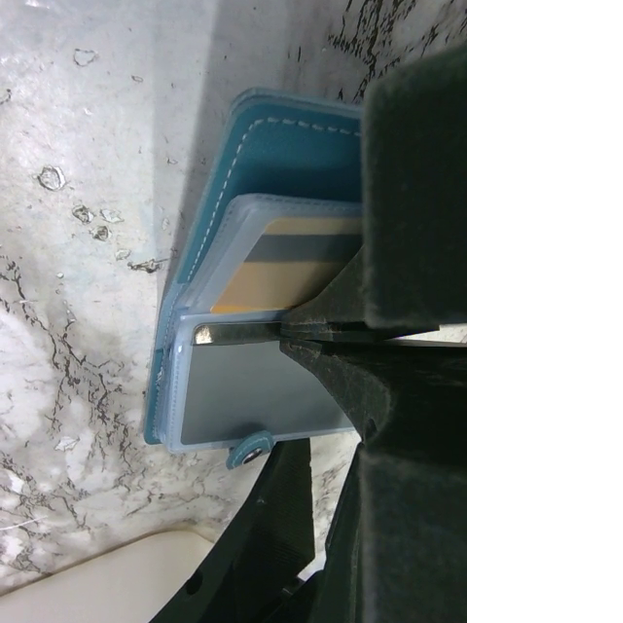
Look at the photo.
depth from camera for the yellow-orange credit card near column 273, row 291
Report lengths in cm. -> 12.9cm
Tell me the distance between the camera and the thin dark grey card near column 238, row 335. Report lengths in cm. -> 14.9cm
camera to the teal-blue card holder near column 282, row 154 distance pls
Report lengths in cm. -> 9.7cm
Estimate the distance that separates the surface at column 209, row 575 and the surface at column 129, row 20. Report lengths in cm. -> 18.4cm
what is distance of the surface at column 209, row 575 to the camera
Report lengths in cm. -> 16.7cm
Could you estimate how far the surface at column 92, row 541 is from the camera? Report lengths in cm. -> 26.0cm
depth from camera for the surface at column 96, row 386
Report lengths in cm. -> 15.8cm
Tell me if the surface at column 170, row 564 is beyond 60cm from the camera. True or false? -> false
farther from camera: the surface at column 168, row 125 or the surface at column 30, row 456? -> the surface at column 30, row 456
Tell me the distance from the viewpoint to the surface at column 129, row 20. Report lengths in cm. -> 8.3cm
